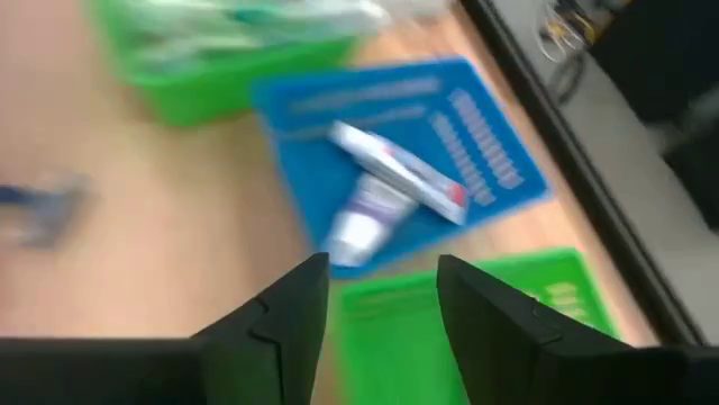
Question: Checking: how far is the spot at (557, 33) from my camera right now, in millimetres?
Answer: 2016 millimetres

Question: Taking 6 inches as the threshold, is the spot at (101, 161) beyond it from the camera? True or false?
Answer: true

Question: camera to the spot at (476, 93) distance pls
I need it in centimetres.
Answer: 24.9 centimetres

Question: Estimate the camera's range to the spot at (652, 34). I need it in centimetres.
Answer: 171.1 centimetres

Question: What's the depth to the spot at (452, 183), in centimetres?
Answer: 26.6 centimetres

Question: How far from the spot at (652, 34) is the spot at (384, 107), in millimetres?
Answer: 2144 millimetres

